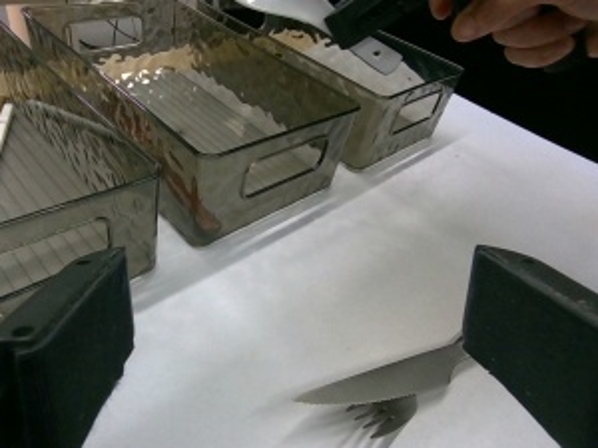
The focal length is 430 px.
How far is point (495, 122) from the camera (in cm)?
55.2
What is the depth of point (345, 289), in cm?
29.8
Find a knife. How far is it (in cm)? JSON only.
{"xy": [419, 373], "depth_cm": 24.1}
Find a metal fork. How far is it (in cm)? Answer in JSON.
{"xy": [389, 413], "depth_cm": 23.7}
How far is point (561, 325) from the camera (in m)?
0.074
